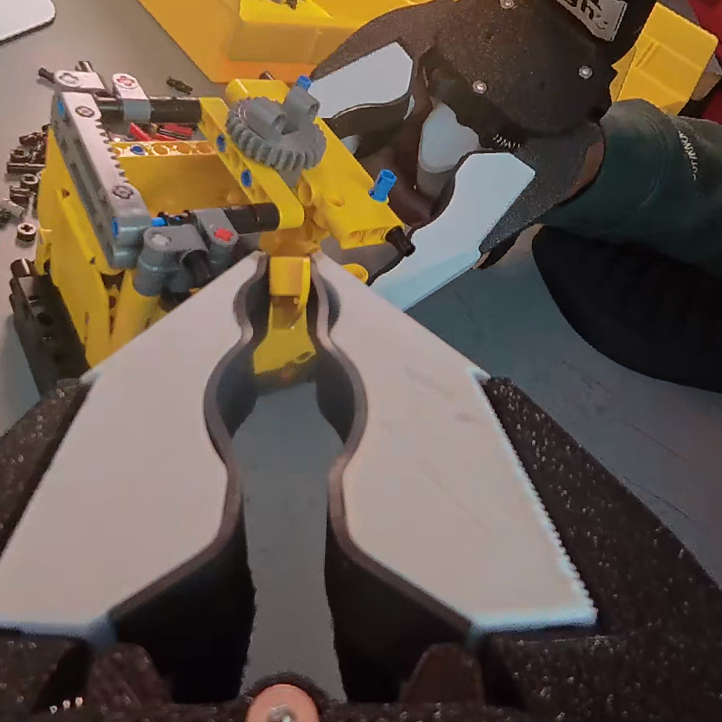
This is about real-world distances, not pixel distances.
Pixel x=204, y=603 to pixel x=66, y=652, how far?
15 millimeters
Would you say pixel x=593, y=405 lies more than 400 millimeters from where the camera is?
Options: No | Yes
No
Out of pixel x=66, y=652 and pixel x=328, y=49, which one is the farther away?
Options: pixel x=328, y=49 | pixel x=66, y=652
pixel x=328, y=49
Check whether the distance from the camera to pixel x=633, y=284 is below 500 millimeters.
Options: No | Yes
Yes
